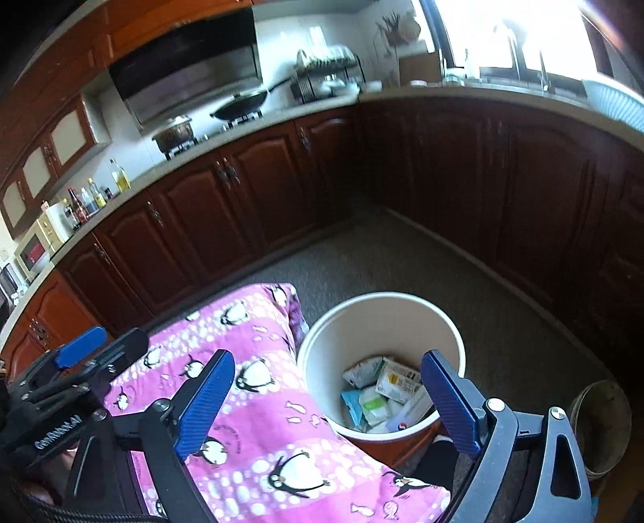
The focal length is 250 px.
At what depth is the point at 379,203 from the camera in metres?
1.515

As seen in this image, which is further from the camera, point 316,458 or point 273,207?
point 273,207

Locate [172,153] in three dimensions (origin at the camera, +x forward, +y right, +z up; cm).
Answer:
(107.9, -86.8, 76.4)

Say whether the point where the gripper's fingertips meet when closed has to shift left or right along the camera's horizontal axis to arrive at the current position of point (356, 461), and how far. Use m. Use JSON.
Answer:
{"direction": "right", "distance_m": 0.033}

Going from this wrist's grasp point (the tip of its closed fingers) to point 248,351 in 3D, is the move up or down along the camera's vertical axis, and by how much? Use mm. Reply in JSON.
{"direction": "down", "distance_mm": 54}

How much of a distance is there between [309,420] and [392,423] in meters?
0.272

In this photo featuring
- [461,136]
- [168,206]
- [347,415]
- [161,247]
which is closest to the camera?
[347,415]

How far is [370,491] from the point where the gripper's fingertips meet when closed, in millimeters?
155

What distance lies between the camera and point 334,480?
0.172m

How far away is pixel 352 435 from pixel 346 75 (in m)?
2.093

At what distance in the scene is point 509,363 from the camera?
655 mm

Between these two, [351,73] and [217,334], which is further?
[351,73]

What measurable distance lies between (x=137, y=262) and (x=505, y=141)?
1.702 meters

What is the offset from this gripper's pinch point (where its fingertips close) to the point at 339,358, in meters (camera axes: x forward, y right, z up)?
(0.383, 0.031, -0.116)

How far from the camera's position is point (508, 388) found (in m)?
0.598

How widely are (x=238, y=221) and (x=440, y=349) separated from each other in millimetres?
1140

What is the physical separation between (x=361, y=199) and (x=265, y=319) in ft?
4.154

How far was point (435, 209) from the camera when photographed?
1.078m

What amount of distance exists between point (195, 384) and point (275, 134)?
1.252 metres

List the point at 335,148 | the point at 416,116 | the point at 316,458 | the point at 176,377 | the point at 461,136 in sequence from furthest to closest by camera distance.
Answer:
the point at 335,148 > the point at 416,116 > the point at 461,136 > the point at 176,377 > the point at 316,458

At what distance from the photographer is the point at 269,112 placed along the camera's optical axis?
1.384 m

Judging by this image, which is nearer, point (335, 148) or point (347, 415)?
point (347, 415)

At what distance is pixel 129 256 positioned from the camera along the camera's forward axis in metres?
1.015

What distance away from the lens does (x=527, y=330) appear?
0.705 m

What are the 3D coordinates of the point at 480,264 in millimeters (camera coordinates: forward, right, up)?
(960, 704, 96)

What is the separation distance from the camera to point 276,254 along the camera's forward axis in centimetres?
142.6

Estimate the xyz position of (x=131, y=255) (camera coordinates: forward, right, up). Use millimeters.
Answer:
(1024, -1023, 163)
